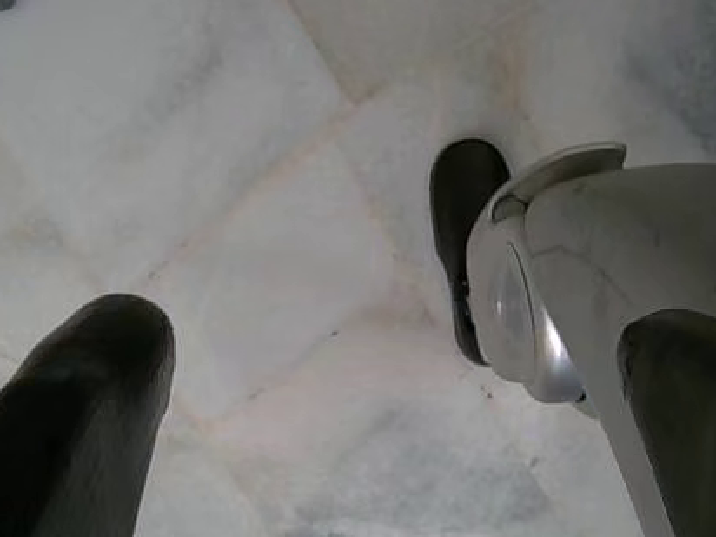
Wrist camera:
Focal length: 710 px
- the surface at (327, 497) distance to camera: 65.6cm
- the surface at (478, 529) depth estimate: 65.0cm
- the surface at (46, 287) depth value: 64.4cm
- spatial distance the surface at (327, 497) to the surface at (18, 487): 62.9cm
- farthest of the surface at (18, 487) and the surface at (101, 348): the surface at (101, 348)
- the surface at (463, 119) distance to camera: 59.4cm
